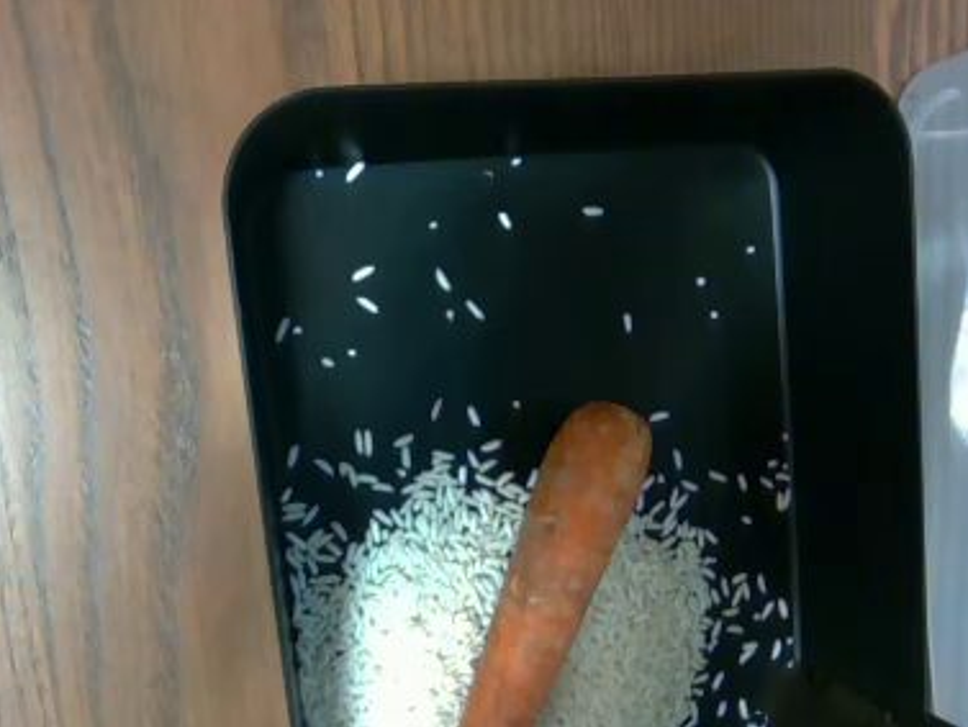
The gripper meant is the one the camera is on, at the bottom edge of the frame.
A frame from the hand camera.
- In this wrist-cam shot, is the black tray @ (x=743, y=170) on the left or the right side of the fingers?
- Right
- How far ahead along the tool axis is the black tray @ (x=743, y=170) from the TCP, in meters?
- 0.192 m
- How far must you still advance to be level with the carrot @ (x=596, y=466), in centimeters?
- 12.3 cm
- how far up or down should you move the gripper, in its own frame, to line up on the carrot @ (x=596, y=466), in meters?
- Down 0.038 m
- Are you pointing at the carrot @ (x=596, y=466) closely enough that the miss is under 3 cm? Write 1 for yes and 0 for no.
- 0
